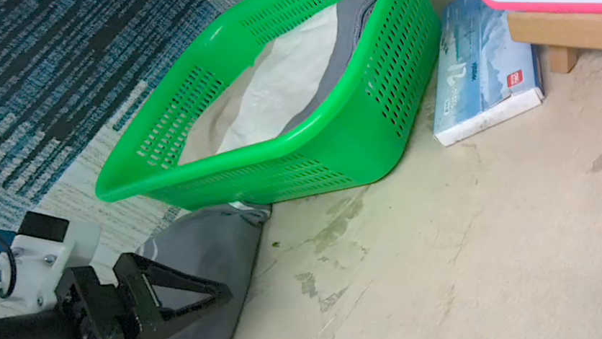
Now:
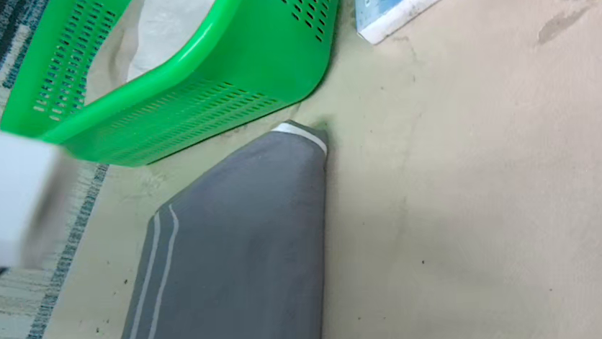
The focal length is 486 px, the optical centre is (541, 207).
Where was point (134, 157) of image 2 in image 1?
[208, 207]
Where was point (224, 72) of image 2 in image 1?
[317, 152]
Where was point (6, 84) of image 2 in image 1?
[115, 127]
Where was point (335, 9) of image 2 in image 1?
[415, 110]
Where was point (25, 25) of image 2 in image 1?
[144, 81]
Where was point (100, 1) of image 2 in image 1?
[213, 71]
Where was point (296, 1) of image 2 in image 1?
[387, 102]
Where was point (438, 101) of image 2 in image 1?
[495, 205]
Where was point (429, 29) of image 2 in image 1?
[496, 141]
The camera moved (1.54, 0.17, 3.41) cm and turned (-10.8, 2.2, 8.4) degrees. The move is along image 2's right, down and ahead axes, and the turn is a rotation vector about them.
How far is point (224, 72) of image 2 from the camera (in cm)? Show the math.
In image 1: (317, 152)
Lens distortion: small, but non-square pixels can throw off triangulation
Depth by eye ≈ 33.0 cm
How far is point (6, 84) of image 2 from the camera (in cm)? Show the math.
In image 1: (115, 127)
Lens distortion: small, but non-square pixels can throw off triangulation
Depth by eye ≈ 53.2 cm
